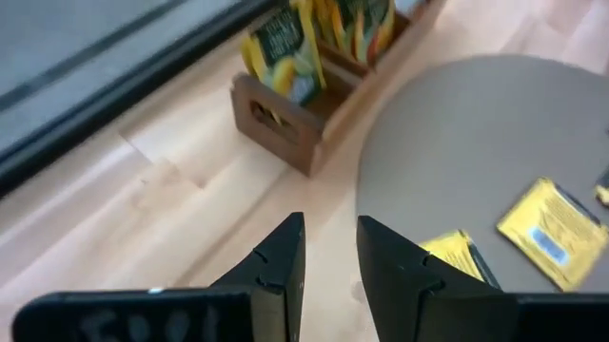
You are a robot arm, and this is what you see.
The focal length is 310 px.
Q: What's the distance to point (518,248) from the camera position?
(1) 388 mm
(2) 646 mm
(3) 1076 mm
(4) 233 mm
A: 4
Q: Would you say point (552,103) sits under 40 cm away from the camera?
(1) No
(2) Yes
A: 2
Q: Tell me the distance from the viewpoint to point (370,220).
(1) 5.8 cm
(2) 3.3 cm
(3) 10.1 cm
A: 3
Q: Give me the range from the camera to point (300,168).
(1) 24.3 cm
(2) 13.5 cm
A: 1
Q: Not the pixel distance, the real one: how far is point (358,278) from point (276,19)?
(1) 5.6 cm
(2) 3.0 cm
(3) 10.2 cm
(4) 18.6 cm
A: 4
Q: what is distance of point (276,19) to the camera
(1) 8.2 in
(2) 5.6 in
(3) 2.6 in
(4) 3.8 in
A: 1
